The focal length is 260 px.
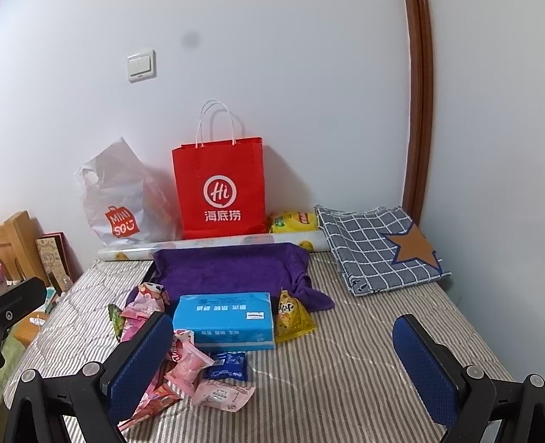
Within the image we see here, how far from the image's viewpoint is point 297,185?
75.5 centimetres

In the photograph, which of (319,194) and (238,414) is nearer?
(238,414)

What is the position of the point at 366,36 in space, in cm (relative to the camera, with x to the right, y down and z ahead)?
(25.6, -53.6, 56.7)

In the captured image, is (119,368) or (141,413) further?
(141,413)

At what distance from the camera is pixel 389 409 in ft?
0.818

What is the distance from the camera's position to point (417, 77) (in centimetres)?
58.3

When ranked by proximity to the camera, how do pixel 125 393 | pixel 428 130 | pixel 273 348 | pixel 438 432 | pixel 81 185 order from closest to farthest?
1. pixel 125 393
2. pixel 438 432
3. pixel 273 348
4. pixel 81 185
5. pixel 428 130

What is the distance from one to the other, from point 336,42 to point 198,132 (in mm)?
459

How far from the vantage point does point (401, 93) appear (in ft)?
2.100

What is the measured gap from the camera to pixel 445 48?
46.4cm

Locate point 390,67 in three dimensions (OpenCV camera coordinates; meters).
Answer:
(0.334, -0.457, 0.606)

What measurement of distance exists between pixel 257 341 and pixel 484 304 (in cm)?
51.6

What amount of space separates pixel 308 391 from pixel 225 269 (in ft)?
1.139

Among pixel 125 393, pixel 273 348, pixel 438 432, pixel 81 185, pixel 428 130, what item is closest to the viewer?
pixel 125 393

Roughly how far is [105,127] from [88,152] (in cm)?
10.5

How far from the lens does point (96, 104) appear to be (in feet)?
1.981

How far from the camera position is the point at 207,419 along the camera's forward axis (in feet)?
0.828

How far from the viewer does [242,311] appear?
37.3 centimetres

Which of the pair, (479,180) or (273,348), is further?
(479,180)

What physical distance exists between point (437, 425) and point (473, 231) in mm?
456

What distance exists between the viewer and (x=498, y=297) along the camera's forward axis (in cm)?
38.3

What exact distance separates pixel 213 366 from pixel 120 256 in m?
0.456

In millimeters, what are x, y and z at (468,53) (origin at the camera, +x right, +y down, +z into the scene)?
(455, -416, 386)
